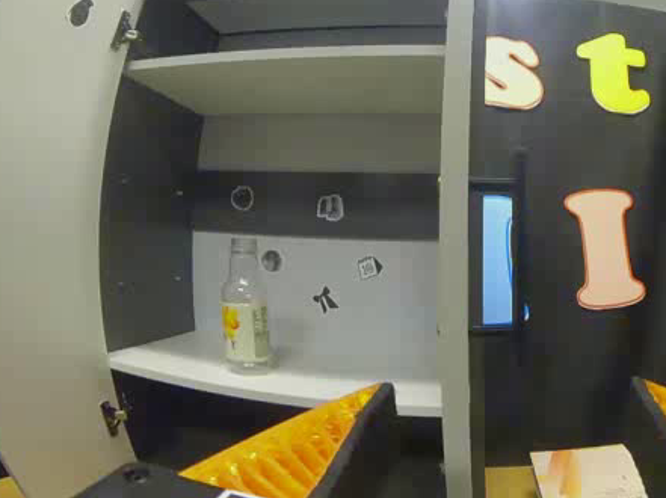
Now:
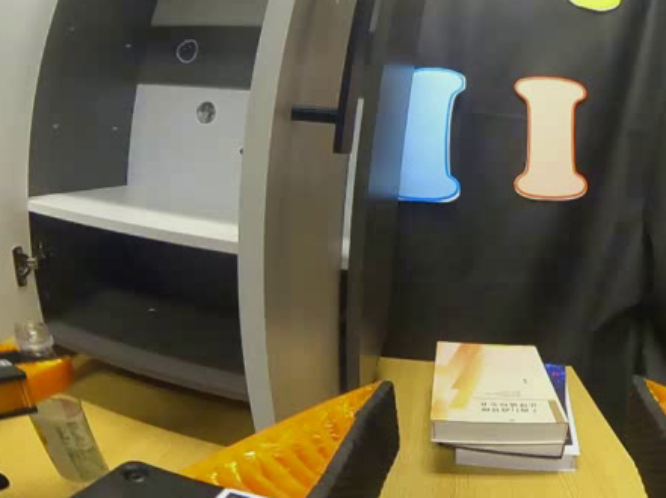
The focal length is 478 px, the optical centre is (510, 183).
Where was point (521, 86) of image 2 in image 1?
[570, 202]
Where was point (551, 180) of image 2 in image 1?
[611, 289]
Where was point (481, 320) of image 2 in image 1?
[566, 429]
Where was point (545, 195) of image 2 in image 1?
[607, 304]
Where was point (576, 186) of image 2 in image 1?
[635, 291]
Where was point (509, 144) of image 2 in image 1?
[567, 260]
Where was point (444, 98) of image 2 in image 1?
[504, 223]
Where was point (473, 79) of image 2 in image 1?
[523, 201]
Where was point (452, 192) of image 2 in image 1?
[523, 314]
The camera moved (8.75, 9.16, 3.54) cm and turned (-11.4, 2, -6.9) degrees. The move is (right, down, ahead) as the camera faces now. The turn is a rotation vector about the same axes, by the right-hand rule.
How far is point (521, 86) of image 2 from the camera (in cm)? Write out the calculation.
Match in image 1: (570, 202)
Lens distortion: too large to triangulate
Depth by eye ≈ 106.3 cm
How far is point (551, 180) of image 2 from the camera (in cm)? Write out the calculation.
Match in image 1: (611, 289)
Lens distortion: too large to triangulate
Depth by eye ≈ 107.9 cm
